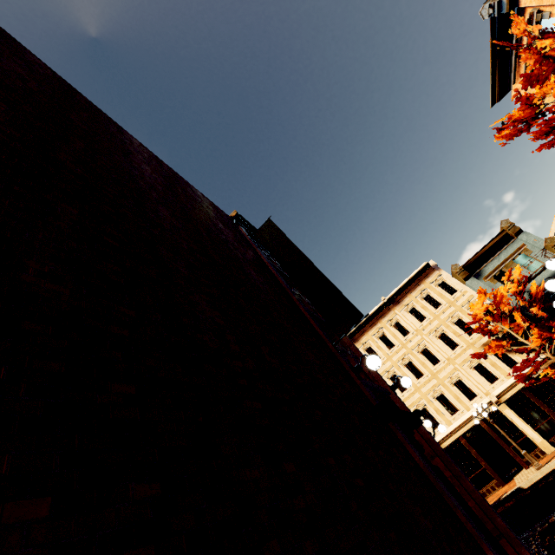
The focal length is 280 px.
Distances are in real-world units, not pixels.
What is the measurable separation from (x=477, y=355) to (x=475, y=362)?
1821 mm

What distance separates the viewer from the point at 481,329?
18.4 meters

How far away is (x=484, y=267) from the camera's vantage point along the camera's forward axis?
70.8 ft

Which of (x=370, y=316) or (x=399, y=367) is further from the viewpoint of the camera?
(x=370, y=316)

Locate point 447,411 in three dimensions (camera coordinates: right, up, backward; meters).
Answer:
(12.02, -9.45, -19.58)

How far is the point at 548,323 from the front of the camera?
17.8m

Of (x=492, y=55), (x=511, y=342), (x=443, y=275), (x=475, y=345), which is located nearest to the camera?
(x=492, y=55)

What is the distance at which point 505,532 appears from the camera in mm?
5734

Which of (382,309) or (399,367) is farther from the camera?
(382,309)

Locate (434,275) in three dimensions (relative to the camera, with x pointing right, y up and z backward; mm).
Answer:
(13405, 186, -23766)

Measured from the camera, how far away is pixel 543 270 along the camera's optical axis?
19172 millimetres

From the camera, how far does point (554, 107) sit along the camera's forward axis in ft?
36.3

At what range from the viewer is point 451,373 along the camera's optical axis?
66.3ft

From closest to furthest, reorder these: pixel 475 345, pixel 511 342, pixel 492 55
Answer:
pixel 492 55
pixel 511 342
pixel 475 345

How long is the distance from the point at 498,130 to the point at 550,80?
2616 mm

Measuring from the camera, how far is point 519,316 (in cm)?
1644

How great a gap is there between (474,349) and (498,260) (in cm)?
709

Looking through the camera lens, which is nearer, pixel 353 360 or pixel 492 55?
pixel 353 360

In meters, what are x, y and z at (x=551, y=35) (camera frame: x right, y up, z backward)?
(10.23, 9.03, -10.34)

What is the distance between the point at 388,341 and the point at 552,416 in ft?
34.0

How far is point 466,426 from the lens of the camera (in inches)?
731

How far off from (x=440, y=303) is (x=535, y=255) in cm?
679

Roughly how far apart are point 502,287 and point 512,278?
833mm
